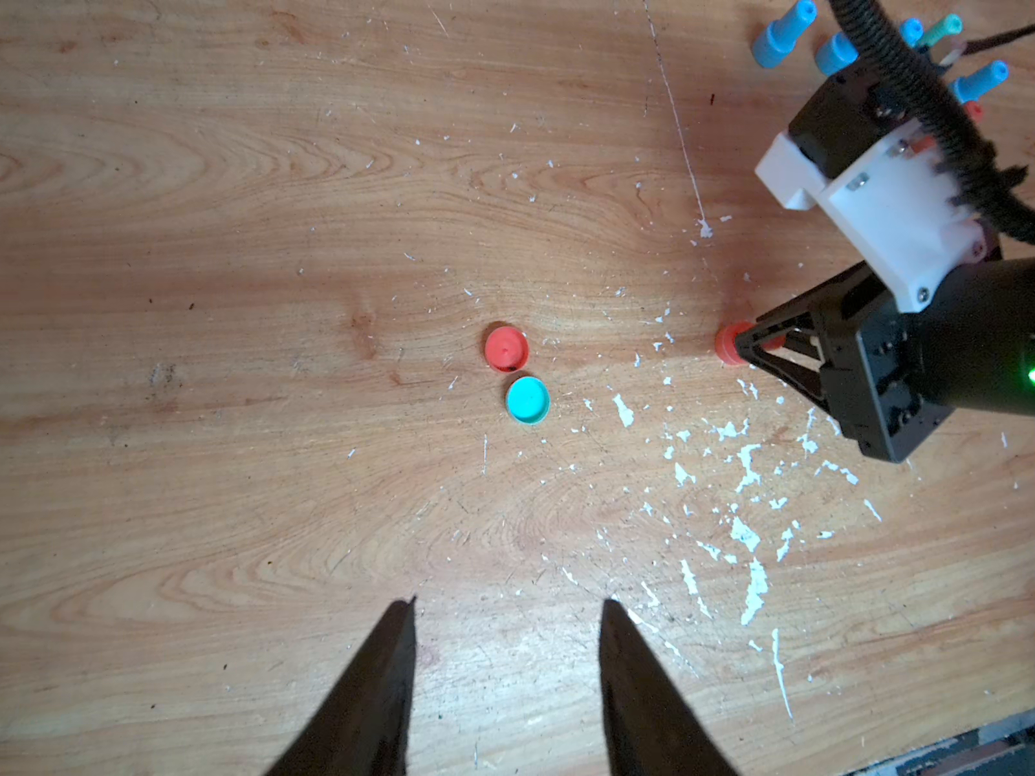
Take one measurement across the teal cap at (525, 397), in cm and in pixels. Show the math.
True size ≈ 2.7 cm
Endpoints: (512, 384), (545, 417)
Size in pixels = √((545 − 512)² + (417 − 384)²) = 47 px
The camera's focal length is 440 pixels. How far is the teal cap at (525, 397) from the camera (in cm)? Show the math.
Distance from the camera = focal length × true size ÷ size in pixels = 440 × 2.7 ÷ 47 = 25.3 cm
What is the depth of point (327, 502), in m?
0.23
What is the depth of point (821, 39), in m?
0.36
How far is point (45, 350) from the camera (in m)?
0.21
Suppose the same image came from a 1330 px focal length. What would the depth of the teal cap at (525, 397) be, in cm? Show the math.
Distance from the camera = focal length × true size ÷ size in pixels = 1330 × 2.7 ÷ 47 = 76.4 cm
